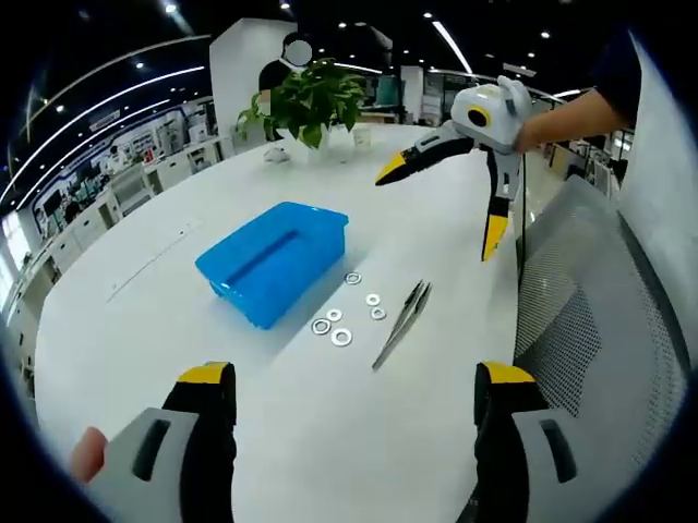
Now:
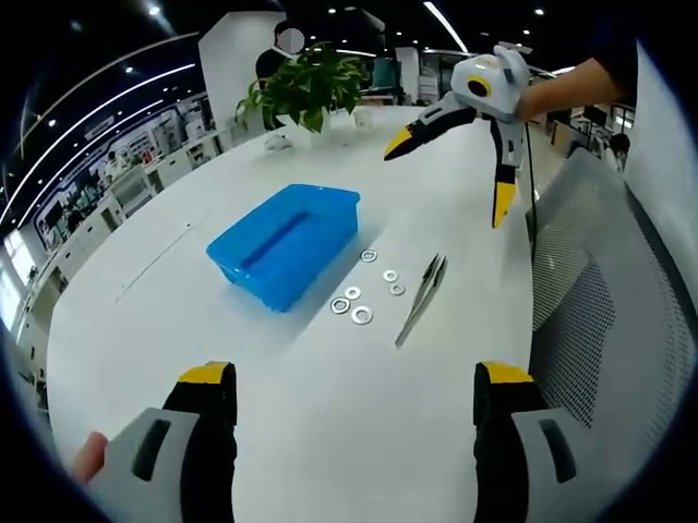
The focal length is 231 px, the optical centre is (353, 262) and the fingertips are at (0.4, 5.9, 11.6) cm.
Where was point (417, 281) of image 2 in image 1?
[398, 307]
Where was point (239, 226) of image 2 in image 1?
[229, 240]
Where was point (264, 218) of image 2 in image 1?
[254, 234]
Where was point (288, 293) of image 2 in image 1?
[272, 311]
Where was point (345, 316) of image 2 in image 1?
[325, 337]
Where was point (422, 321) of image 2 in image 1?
[401, 346]
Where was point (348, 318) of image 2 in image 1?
[328, 339]
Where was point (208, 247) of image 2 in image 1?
[198, 260]
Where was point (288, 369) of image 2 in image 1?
[268, 384]
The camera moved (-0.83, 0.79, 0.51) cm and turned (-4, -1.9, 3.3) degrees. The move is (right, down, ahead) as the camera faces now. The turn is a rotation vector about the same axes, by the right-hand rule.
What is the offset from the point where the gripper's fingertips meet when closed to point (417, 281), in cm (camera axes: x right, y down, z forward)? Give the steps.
In image 1: (398, 307)
Lens distortion: small
With the camera's turn undone = (398, 307) rotated by (4, 1.9, -3.3) degrees = (408, 288)
Shift in x = 408 - 417 = -9 px, too small to triangulate
Depth ≈ 23.7 cm
Right of the camera = (x - centre x) × depth / focal length = (417 - 353) × 23.7 / 231 = 6.6 cm
Down from the camera = (y - centre y) × depth / focal length = (281 - 262) × 23.7 / 231 = 1.9 cm
From the fingertips = (right, down, depth) - fingertips = (6.6, 1.9, 23.7) - (0.4, 5.9, 11.6) = (6.2, -4.0, 12.1) cm
Between the fingers? no
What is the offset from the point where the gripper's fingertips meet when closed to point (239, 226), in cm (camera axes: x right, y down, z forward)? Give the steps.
In image 1: (229, 240)
Lens distortion: too large to triangulate
Depth ≈ 26.6 cm
Right of the camera ≈ -14.6 cm
Down from the camera ≈ -4.6 cm
From the fingertips = (right, down, depth) - fingertips = (-14.6, -4.6, 26.6) - (0.4, 5.9, 11.6) = (-15.0, -10.5, 15.0) cm
Between the fingers? no
